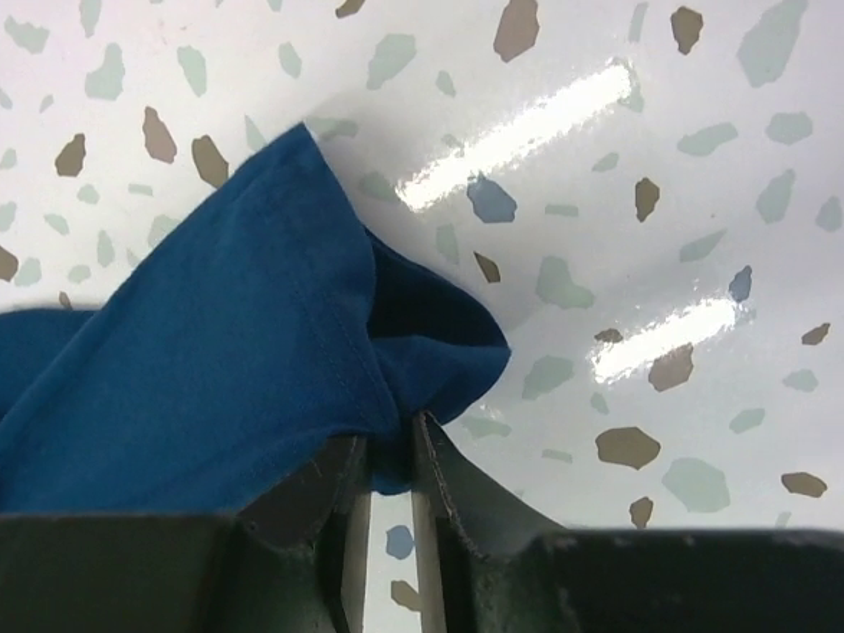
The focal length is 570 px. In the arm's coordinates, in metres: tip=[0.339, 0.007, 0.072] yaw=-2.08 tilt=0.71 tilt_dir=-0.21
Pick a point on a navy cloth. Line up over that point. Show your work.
Navy cloth: pixel (271, 331)
Going straight down, the gripper lands at: (396, 414)
Offset right in the image ≈ -0.050 m
Offset up in the image ≈ 0.017 m
Image right, in the arm's axes = (cos(yaw), sin(yaw)) = (cos(-2.08), sin(-2.08)) = (-0.487, -0.873)
Image up, in the arm's axes = (-sin(yaw), cos(yaw)) = (0.873, -0.487)
Move = offset right · image right + offset up · image up = -0.050 · (-0.487, -0.873) + 0.017 · (0.873, -0.487) = (0.039, 0.035) m
Target = tip + move = (0.339, 0.007) + (0.039, 0.035) = (0.378, 0.042) m
Length of the move = √(0.039² + 0.035²) = 0.052 m
Lined up before moving (within 0.02 m)? 0.052 ≥ 0.02, so no
